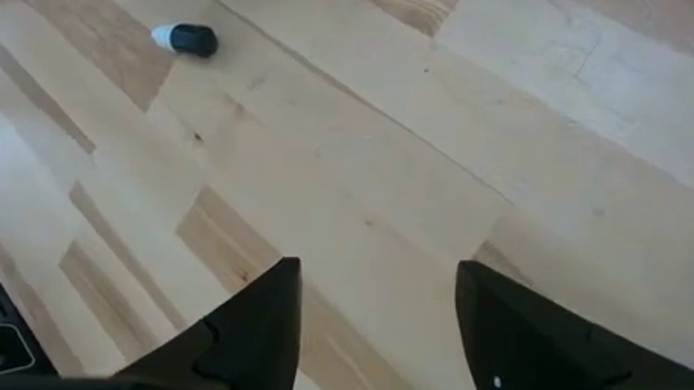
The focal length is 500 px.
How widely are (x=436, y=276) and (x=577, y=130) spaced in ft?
0.296

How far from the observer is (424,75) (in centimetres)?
25.1

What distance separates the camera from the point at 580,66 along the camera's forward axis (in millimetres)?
220

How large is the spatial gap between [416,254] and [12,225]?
328 millimetres

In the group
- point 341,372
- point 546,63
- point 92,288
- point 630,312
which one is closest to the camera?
point 630,312

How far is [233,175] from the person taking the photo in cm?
29.5

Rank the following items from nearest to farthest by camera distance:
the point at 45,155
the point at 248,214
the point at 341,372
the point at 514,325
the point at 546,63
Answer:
the point at 514,325 < the point at 546,63 < the point at 341,372 < the point at 248,214 < the point at 45,155

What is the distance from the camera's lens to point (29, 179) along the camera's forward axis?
0.378 meters

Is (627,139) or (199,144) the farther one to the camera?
(199,144)

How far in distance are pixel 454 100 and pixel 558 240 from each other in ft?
0.266

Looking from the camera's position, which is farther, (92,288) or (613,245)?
(92,288)

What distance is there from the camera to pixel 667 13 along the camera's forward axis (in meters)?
0.208

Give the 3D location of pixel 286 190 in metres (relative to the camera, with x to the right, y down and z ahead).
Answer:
(-0.034, -0.003, 0.278)

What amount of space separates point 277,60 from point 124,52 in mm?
132

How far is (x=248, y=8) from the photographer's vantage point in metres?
0.303

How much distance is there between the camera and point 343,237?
0.853ft

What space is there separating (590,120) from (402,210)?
93 mm

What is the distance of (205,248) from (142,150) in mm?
87

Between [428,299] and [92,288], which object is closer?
[428,299]

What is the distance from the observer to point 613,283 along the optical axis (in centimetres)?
20.6

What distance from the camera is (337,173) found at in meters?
0.266

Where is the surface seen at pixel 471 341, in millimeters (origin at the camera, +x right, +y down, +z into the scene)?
(24, 28, 96)

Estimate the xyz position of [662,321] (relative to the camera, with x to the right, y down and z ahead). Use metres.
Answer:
(0.125, 0.050, 0.198)
